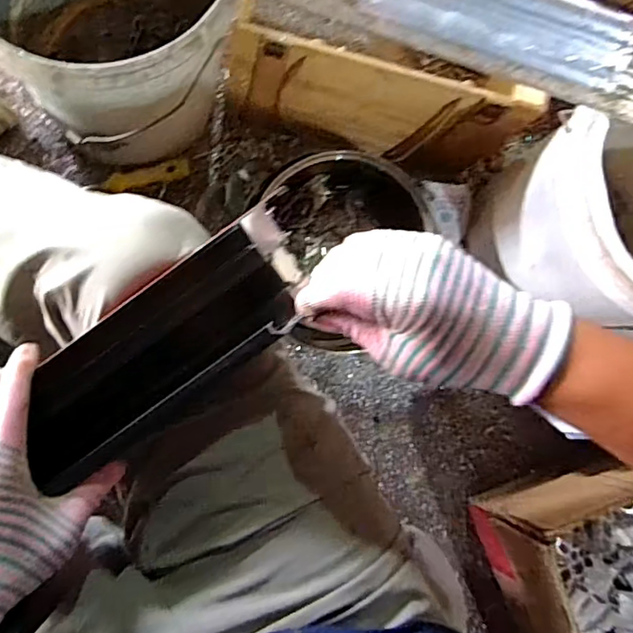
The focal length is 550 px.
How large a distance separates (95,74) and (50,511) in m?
0.385

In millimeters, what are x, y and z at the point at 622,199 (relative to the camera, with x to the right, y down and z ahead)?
(437, -173, 901)

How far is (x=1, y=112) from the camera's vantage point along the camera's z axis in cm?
71.0

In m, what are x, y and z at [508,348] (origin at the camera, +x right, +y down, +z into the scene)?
(0.103, 0.018, 0.332)

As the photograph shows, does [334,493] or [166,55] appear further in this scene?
[166,55]

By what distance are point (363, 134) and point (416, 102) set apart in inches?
4.47

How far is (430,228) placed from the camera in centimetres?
76.2

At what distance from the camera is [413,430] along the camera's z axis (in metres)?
0.850

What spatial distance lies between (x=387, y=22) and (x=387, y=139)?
11.54 inches

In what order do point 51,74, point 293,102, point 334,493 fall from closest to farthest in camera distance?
point 334,493 < point 51,74 < point 293,102

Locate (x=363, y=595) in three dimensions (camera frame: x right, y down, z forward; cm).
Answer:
(2.8, 19.3, 39.7)

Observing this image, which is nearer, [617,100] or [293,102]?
[617,100]

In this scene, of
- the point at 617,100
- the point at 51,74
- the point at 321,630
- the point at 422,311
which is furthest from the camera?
the point at 617,100

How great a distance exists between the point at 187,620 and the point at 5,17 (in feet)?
2.274

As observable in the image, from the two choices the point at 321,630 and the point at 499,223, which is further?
the point at 499,223

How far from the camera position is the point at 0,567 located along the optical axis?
311mm

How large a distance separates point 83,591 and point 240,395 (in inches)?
7.20

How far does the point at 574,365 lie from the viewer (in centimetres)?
33.3

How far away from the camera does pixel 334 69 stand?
2.201 feet

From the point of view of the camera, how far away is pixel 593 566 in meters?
0.798

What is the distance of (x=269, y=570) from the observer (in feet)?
1.260

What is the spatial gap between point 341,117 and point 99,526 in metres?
0.602

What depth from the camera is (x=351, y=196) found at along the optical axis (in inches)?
31.62
